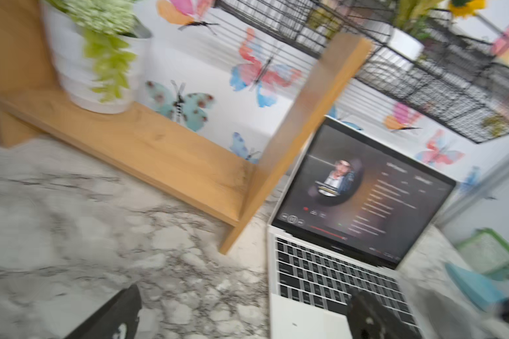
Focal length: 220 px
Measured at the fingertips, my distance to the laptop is 14.5 inches.
